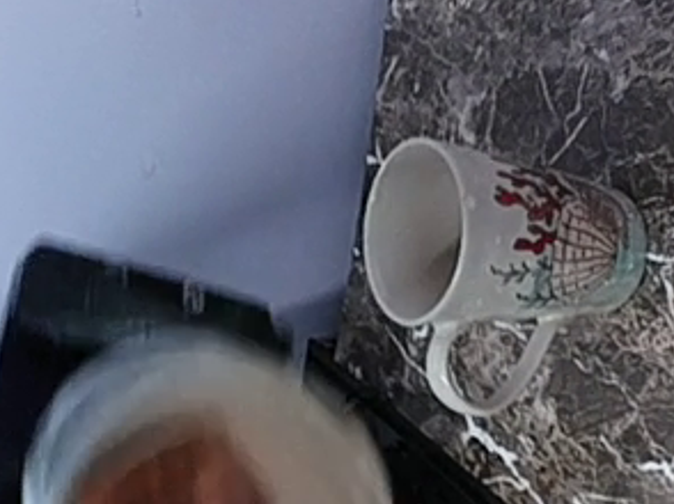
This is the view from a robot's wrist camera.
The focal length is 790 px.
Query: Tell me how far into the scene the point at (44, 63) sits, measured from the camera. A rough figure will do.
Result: Approx. 608 mm
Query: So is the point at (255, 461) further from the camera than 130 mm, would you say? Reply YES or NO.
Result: NO
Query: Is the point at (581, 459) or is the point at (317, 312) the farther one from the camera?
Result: The point at (317, 312)
